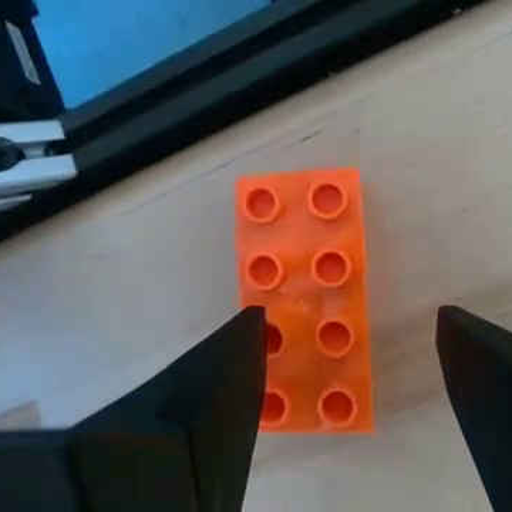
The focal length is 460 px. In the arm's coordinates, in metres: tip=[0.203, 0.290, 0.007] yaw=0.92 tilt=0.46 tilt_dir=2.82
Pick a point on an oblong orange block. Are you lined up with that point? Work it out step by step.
Oblong orange block: at (303, 285)
Where the gripper would land: (362, 331)
Error right in the picture ≈ -0.013 m
Error up in the picture ≈ 0.011 m
Picture right, in the arm's axes = (cos(yaw), sin(yaw)) = (cos(0.92), sin(0.92)) = (0.606, 0.796)
Picture up, in the arm's axes = (-sin(yaw), cos(yaw)) = (-0.796, 0.606)
Move = error right × picture right + error up × picture up = -0.013 × (0.606, 0.796) + 0.011 × (-0.796, 0.606) = (-0.017, -0.004) m
Target = tip + move = (0.203, 0.290) + (-0.017, -0.004) = (0.186, 0.286) m
Length of the move = √((-0.017)² + (-0.004)²) = 0.017 m
Lined up (within 0.02 m)? 0.017 < 0.02, so yes
